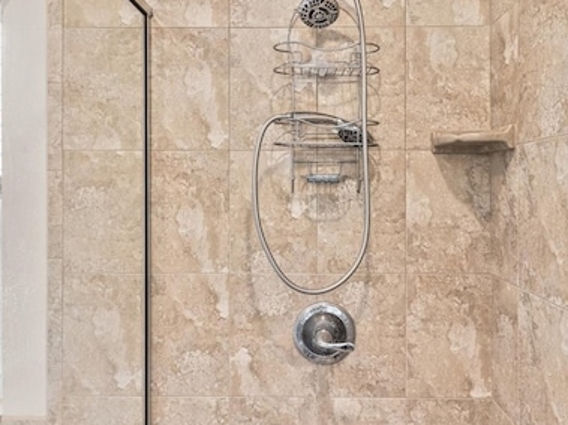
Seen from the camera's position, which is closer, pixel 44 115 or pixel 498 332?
pixel 44 115

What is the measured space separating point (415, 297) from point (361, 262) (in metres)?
0.19

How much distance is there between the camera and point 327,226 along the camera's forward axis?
1563mm

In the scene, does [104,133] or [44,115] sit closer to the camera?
[44,115]

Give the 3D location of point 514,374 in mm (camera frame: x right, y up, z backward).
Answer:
(596, -421, -1308)

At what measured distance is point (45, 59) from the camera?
1.12 metres

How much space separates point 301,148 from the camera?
5.11ft

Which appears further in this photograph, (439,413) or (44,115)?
(439,413)

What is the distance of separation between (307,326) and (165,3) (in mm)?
1041

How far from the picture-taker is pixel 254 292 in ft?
5.24

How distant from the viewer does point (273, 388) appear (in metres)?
1.59

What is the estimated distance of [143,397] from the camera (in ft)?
5.28

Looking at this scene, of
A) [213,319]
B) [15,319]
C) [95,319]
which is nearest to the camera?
[15,319]

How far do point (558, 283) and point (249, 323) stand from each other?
0.89 meters

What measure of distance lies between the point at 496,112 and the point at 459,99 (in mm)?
122

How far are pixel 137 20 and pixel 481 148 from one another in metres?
1.03

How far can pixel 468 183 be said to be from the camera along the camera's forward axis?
4.96 feet

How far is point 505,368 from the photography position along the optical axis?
137 cm

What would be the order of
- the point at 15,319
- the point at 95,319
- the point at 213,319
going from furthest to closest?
the point at 213,319, the point at 95,319, the point at 15,319

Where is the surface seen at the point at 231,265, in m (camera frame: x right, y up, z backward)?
(-0.15, -0.16, -1.61)

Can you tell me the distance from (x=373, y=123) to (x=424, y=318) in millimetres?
593

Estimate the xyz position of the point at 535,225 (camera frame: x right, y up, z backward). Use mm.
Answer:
(590, -30, -1174)

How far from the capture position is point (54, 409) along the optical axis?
1.19 metres
